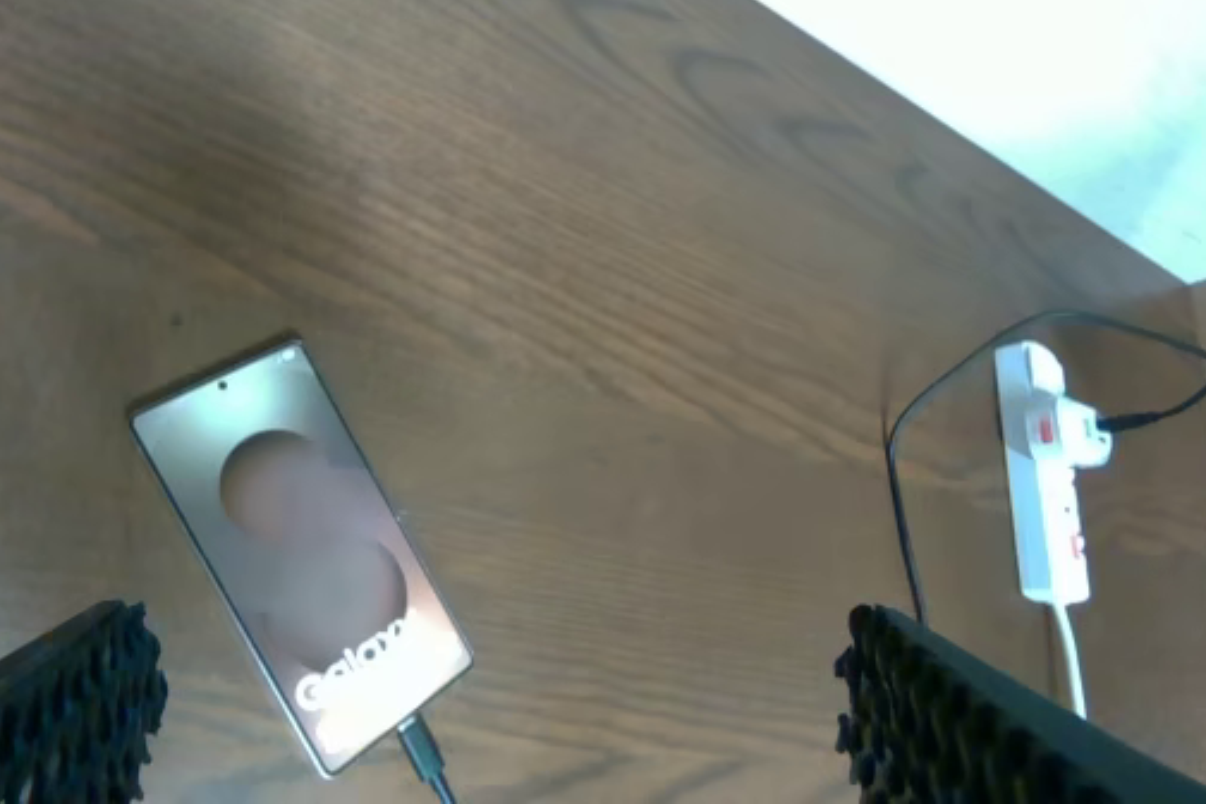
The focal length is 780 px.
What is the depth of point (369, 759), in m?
0.32
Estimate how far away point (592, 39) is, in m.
0.49
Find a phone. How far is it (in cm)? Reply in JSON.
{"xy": [317, 573], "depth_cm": 31.7}
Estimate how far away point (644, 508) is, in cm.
42.2
